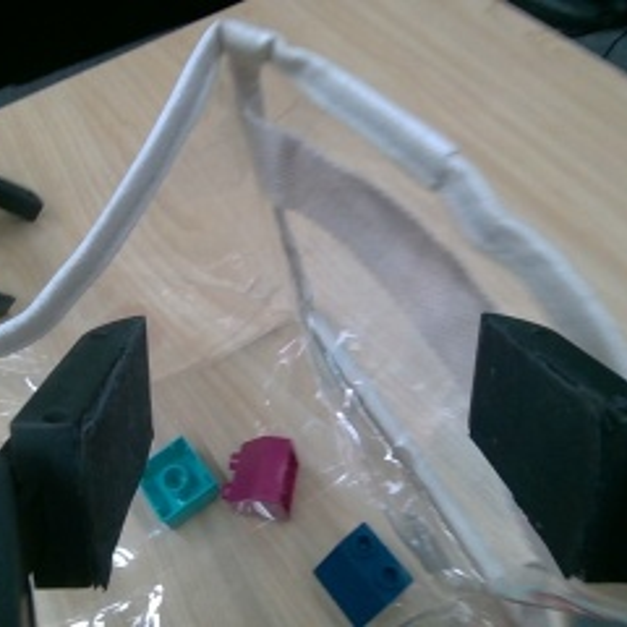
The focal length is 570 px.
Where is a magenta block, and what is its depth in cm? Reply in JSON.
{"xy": [257, 489], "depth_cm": 26.2}
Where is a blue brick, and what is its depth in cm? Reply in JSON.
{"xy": [361, 573], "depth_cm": 24.2}
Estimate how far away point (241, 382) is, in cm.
32.7
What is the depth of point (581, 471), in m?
0.07
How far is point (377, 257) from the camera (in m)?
0.19
